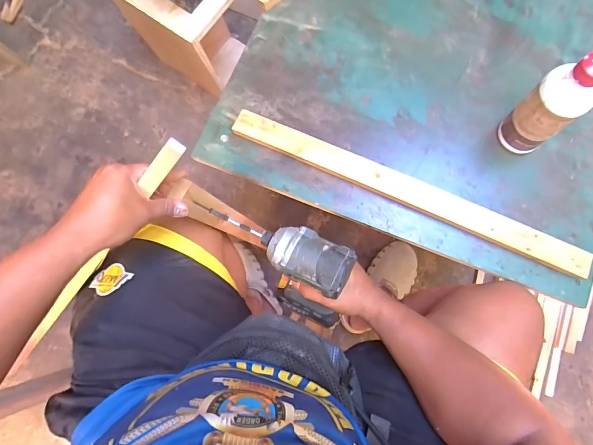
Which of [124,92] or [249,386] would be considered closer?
[249,386]

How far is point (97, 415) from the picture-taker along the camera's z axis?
1.327 feet

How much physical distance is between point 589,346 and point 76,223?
122.3 centimetres

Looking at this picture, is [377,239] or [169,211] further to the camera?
[377,239]

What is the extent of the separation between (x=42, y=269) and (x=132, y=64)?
3.547ft

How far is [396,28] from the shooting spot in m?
0.61

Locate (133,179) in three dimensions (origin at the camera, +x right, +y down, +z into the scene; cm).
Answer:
(-17.4, -4.6, 39.7)

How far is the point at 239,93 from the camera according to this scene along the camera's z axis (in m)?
0.62

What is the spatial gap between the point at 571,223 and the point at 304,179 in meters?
0.44

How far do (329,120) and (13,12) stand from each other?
4.288 ft

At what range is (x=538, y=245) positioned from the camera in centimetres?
50.2

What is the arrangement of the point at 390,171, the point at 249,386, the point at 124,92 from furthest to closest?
1. the point at 124,92
2. the point at 390,171
3. the point at 249,386

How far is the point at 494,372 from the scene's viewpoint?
33.7cm

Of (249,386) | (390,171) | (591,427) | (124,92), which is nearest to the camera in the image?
(249,386)

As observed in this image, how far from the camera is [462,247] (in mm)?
532

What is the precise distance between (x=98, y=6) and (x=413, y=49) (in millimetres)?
1149

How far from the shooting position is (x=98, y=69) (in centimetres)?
121.4

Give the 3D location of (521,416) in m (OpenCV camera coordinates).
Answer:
(0.210, 0.181, 0.303)

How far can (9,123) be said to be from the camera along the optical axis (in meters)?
1.22

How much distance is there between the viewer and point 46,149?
1.19 meters

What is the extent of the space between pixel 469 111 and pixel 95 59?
3.944 ft

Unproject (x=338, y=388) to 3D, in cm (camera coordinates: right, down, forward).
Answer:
(4.7, 18.2, 38.1)

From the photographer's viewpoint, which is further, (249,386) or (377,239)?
(377,239)
